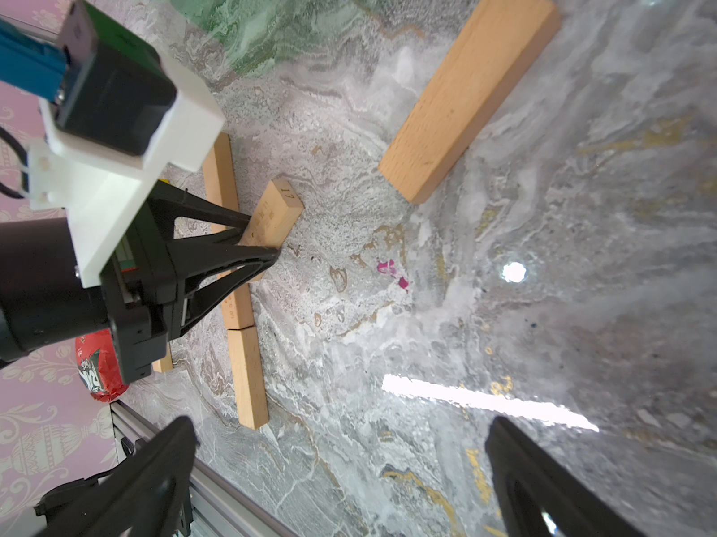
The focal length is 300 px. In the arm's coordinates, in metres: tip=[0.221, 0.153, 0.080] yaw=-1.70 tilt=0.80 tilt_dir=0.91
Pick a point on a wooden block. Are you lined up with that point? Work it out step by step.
Wooden block: at (248, 377)
Where the gripper would land, going straight down: (435, 363)
Gap right in the image ≈ -0.148 m
Gap up in the image ≈ -0.048 m
Image right, in the arm's axes = (cos(yaw), sin(yaw)) = (cos(-1.70), sin(-1.70)) = (-0.129, -0.992)
Image up, in the arm's axes = (-sin(yaw), cos(yaw)) = (0.992, -0.129)
Move = gap right × image right + gap up × image up = -0.148 × (-0.129, -0.992) + (-0.048) × (0.992, -0.129) = (-0.029, 0.153) m
Goal = tip + move = (0.221, 0.153) + (-0.029, 0.153) = (0.192, 0.306) m
Length of the move = √((-0.029)² + 0.153²) = 0.156 m
Lined up (within 0.02 m)? 0.156 ≥ 0.02, so no
